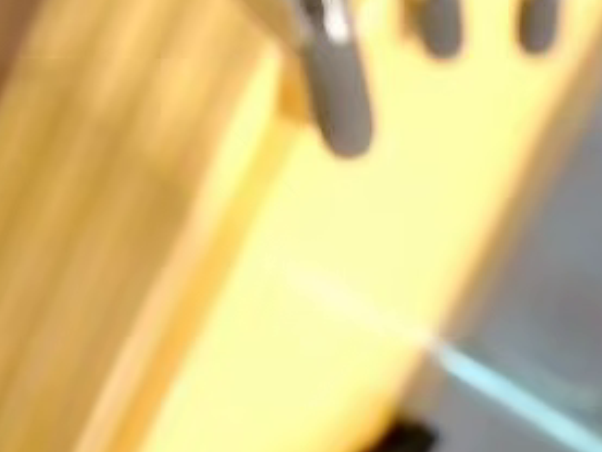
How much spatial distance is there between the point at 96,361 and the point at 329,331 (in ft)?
0.36

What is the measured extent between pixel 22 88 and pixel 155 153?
0.03 metres

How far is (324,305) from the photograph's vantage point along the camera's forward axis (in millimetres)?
222

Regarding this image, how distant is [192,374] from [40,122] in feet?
0.22

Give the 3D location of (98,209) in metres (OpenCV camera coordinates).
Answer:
(-0.038, -0.004, 0.144)

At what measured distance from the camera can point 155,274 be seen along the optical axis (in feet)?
0.45

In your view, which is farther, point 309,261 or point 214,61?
point 309,261

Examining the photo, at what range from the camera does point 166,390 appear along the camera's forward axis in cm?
17.0

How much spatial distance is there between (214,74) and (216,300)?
54 millimetres

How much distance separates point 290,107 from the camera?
0.463 feet

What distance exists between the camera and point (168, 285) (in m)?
0.14

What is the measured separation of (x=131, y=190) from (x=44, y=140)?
0.02 metres

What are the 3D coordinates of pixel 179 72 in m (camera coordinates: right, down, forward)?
(-0.023, -0.031, 0.139)

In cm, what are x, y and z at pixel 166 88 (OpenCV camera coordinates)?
(-2.6, -2.8, 14.0)

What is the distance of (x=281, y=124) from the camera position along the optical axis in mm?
145

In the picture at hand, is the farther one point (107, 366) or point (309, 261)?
point (309, 261)

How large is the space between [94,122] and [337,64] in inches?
2.13

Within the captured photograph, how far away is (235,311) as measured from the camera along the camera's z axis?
17.4 centimetres

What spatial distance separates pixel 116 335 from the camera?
141 millimetres

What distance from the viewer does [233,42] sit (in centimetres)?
13.1
